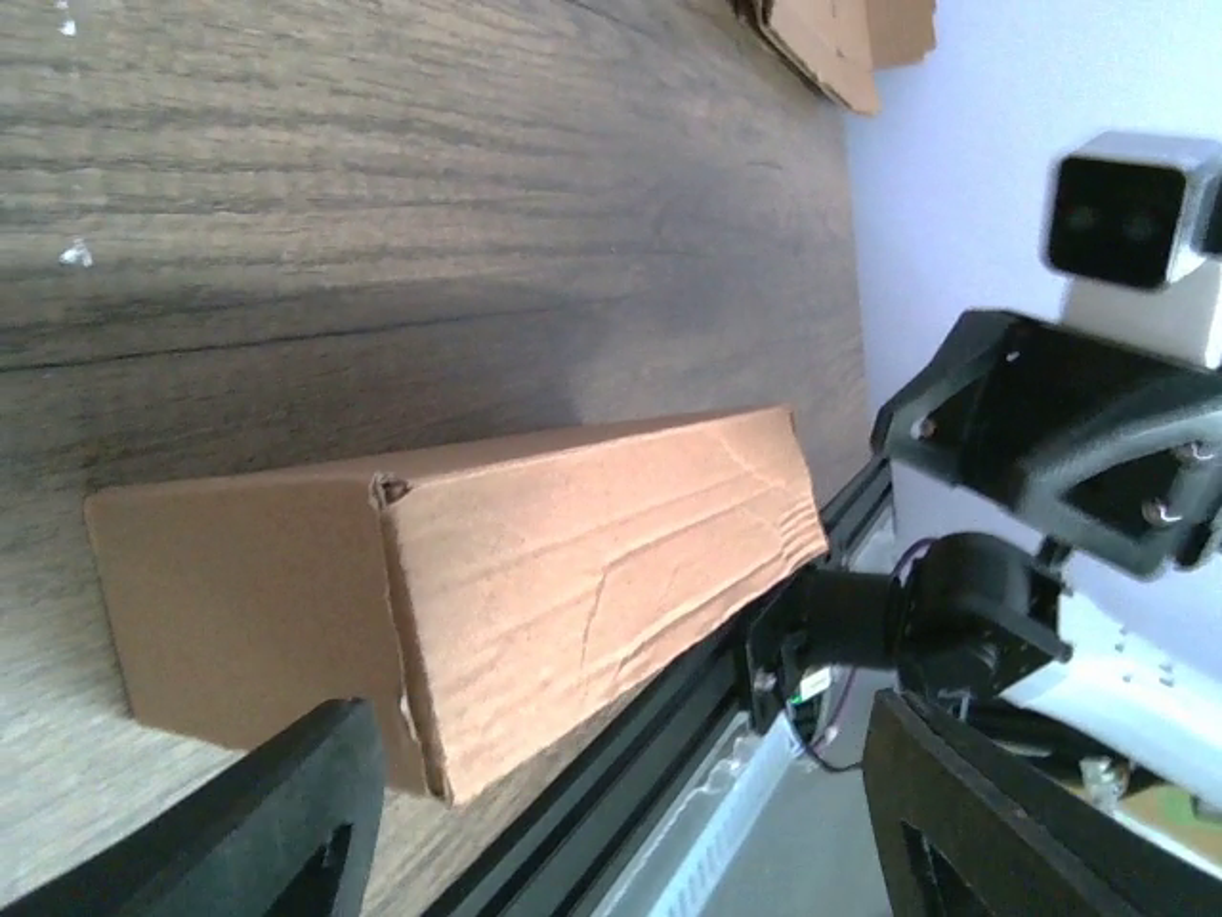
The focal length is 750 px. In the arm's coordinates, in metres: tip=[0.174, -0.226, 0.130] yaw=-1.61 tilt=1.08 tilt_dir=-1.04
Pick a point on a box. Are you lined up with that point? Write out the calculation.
Box: at (489, 587)
Spot straight below the gripper: (428, 701)
Gap right in the picture ≈ 0.013 m
Gap up in the picture ≈ 0.017 m
Picture right, in the arm's axes = (cos(yaw), sin(yaw)) = (cos(-1.61), sin(-1.61)) = (-0.039, -0.999)
Picture up, in the arm's axes = (-sin(yaw), cos(yaw)) = (0.999, -0.039)
Move = gap right × picture right + gap up × picture up = 0.013 × (-0.039, -0.999) + 0.017 × (0.999, -0.039) = (0.016, -0.014) m
Goal = tip + move = (0.174, -0.226) + (0.016, -0.014) = (0.190, -0.240) m
Length of the move = √(0.016² + (-0.014)²) = 0.021 m
Lined up (within 0.02 m)? 0.021 ≥ 0.02, so no
